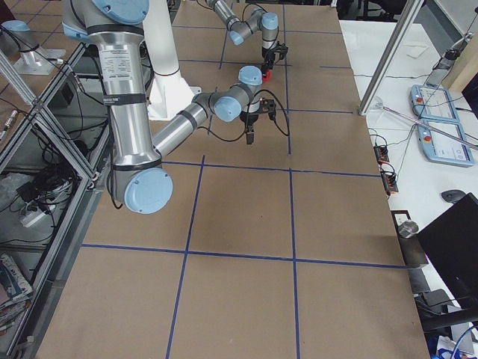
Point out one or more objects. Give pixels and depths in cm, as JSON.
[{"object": "aluminium frame post", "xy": [411, 11], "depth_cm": 101.7}, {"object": "white power strip", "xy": [30, 219], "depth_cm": 186.9}, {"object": "black computer mouse", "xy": [453, 196], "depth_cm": 125.7}, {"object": "black monitor", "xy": [449, 245], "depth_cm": 86.1}, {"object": "metal cup", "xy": [406, 229], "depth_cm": 108.5}]
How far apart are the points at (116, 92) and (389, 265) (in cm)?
102.9
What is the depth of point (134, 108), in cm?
62.1
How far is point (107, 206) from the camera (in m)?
1.128
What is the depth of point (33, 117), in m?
1.528
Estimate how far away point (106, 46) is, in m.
0.578
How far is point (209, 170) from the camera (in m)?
1.235
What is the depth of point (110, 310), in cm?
91.2
